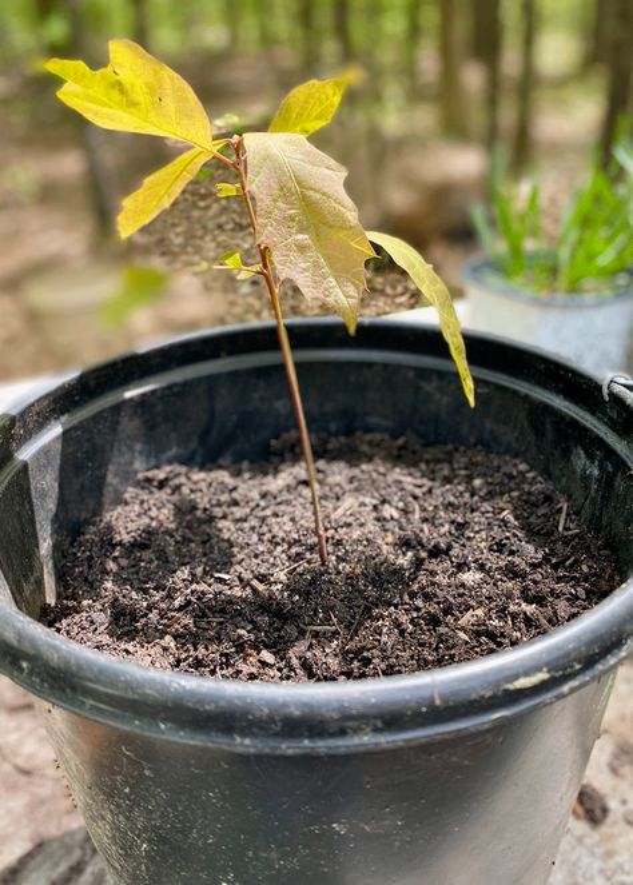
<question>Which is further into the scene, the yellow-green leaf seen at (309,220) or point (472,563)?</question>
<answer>point (472,563)</answer>
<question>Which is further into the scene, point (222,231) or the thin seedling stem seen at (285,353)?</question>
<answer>point (222,231)</answer>
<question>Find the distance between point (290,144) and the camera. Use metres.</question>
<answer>0.497</answer>
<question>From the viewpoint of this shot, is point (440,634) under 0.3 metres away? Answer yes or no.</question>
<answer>no</answer>
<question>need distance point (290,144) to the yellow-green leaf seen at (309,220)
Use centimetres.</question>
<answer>3.1</answer>
